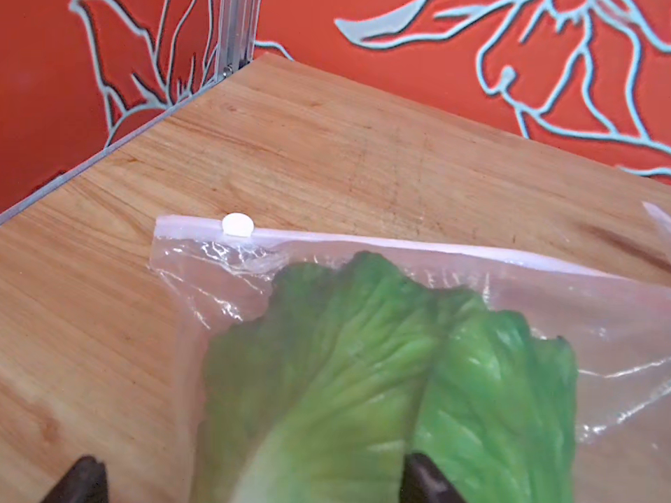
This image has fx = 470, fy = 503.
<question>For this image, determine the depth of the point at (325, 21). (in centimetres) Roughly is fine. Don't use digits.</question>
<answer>fifty centimetres</answer>
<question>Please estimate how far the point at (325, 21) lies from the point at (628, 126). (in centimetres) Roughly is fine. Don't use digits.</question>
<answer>thirty centimetres</answer>
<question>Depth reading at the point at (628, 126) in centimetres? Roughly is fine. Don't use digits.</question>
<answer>forty-nine centimetres</answer>
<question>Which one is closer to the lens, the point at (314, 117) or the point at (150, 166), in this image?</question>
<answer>the point at (150, 166)</answer>
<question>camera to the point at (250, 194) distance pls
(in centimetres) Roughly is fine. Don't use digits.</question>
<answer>thirty-three centimetres</answer>
